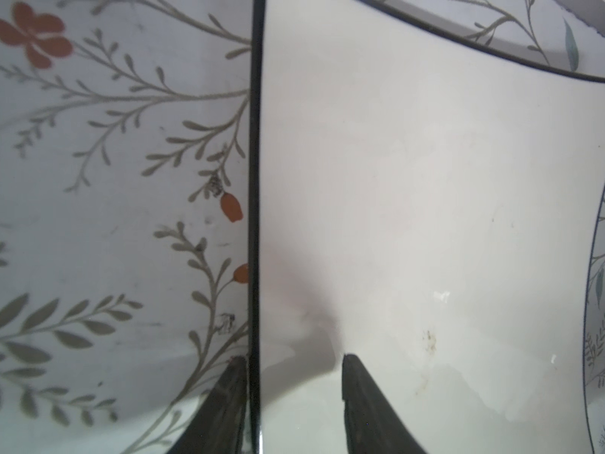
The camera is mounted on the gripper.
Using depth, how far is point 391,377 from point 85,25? Roughly 17 cm.
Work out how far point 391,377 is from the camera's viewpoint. Estimated at 12 cm.
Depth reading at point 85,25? 7 cm or so.
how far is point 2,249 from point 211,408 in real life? Just about 7 cm.
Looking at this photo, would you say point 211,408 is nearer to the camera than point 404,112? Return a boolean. True
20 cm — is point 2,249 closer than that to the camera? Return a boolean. True
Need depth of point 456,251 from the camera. Looks like 12 cm.
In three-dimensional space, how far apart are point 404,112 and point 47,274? Around 13 cm.
